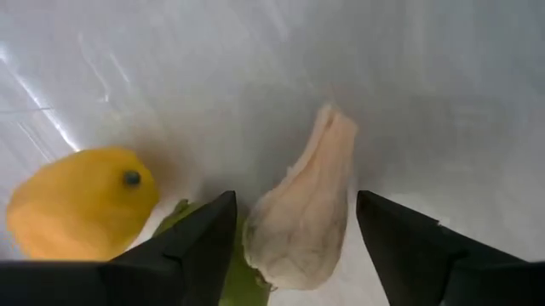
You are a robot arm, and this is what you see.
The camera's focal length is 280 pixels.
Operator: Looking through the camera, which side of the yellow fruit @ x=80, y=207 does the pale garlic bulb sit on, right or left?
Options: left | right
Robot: right
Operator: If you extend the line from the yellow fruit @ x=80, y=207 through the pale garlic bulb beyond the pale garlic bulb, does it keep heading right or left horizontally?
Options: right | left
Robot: right
